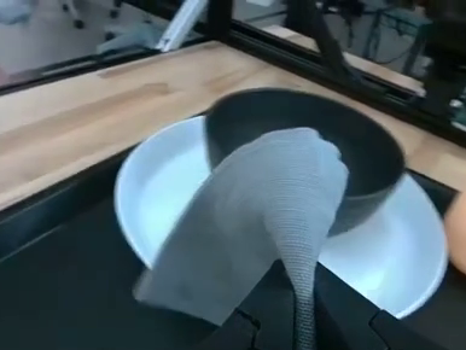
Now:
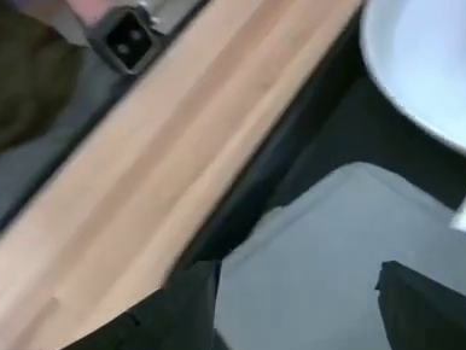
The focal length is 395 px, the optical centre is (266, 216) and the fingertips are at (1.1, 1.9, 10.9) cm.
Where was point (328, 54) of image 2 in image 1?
[88, 171]
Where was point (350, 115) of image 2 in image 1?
[88, 225]
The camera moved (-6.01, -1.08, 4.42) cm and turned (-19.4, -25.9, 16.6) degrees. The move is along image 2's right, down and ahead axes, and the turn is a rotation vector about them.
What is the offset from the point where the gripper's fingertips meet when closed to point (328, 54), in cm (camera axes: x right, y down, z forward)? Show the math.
Same point in image 1: (88, 171)
Lens distortion: small
Corrected for the turn = (88, 171) rotated by (19.4, 25.9, -16.6) degrees = (246, 65)
Shift in x = 246 - 328 = -82 px
Pixels from centre = 246 - 266 = -20 px
Depth = (focal length × move right - pixels from centre × move ahead) / shift = (395 × (-6.01) - (-20) × 4.42) / (-82) = (-2373.95 - (-88.4)) / (-82) = -2285.55 / (-82) = 27.9 cm
Right of the camera = (x - centre x) × depth / focal length = (328 - 266) × 27.9 / 395 = 4.4 cm
Down from the camera = (y - centre y) × depth / focal length = (54 - 216) × 27.9 / 395 = -11.4 cm
From the fingertips = (right, down, depth) - fingertips = (4.4, -11.4, 27.9) - (1.1, 1.9, 10.9) = (3.3, -13.3, 17.0) cm
Between the fingers? no
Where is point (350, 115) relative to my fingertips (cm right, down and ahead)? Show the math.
Same point in image 1: (88, 225)
Lens distortion: small
Corrected for the turn = (88, 225) rotated by (19.4, 25.9, -16.6) degrees = (264, 116)
Shift in x = 264 - 350 = -86 px
Pixels from centre = 264 - 266 = -2 px
Depth = (focal length × move right - pixels from centre × move ahead) / shift = (395 × (-6.01) - (-2) × 4.42) / (-86) = (-2373.95 - (-8.84)) / (-86) = -2365.11 / (-86) = 27.5 cm
Right of the camera = (x - centre x) × depth / focal length = (350 - 266) × 27.5 / 395 = 5.8 cm
Down from the camera = (y - centre y) × depth / focal length = (115 - 216) × 27.5 / 395 = -7.0 cm
From the fingertips = (right, down, depth) - fingertips = (5.8, -7.0, 27.5) - (1.1, 1.9, 10.9) = (4.7, -8.9, 16.6) cm
Between the fingers? no
